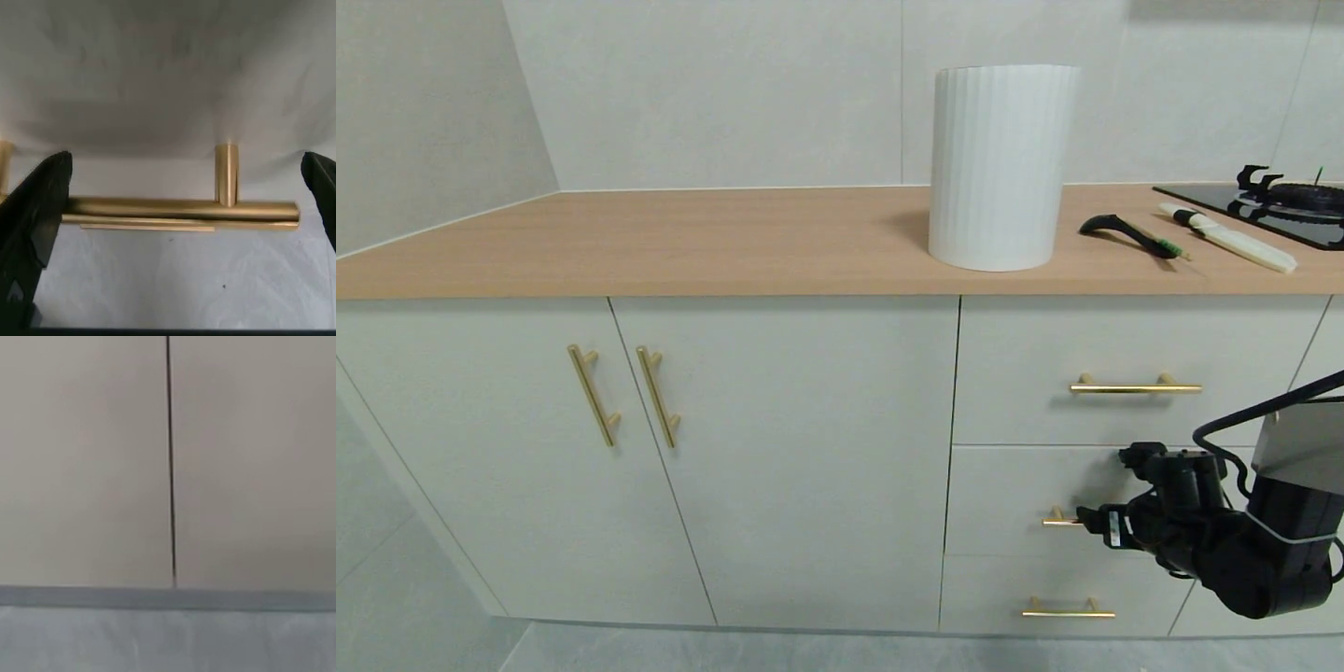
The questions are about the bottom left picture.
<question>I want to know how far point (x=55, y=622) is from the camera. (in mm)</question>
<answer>862 mm</answer>
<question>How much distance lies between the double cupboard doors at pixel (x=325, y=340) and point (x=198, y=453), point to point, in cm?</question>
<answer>16.3 cm</answer>
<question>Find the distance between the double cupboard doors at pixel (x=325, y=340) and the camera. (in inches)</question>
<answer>20.9 in</answer>
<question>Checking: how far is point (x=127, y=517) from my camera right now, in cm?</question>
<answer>67.6 cm</answer>
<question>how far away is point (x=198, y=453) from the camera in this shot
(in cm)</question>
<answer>61.7 cm</answer>
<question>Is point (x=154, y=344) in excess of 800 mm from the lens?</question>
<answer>No</answer>
